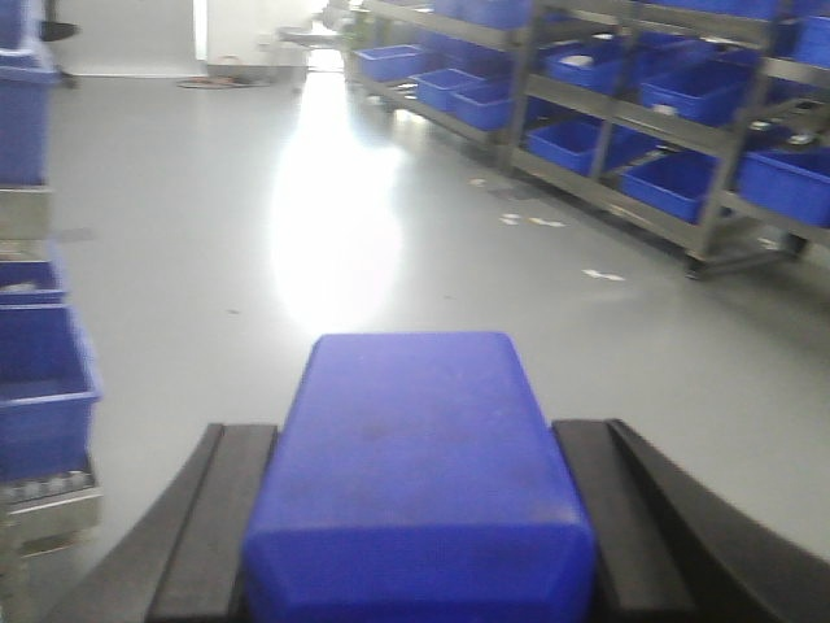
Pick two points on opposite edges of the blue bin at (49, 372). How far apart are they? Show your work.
Real span ≈ 32.2 cm
Endpoints: (49, 305), (49, 473)
Span in pixels = 473 − 305 = 168 px
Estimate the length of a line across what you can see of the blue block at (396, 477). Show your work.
Real span ≈ 4.2 cm
Endpoints: (265, 477), (571, 477)
Span in pixels = 571 − 265 = 306 px
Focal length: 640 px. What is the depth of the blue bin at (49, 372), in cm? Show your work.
Distance from the camera = focal length × real span / span in pixels = 640 × 32.2 / 168 = 122.7 cm
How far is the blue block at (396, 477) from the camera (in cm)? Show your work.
Distance from the camera = focal length × real span / span in pixels = 640 × 4.2 / 306 = 8.8 cm
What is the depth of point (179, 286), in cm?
213.6
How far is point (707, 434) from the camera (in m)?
1.784
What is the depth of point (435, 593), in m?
0.074
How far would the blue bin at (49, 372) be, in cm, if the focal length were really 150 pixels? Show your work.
Distance from the camera = focal length × real span / span in pixels = 150 × 32.2 / 168 = 28.8 cm
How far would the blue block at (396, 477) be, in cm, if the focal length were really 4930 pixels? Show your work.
Distance from the camera = focal length × real span / span in pixels = 4930 × 4.2 / 306 = 67.7 cm
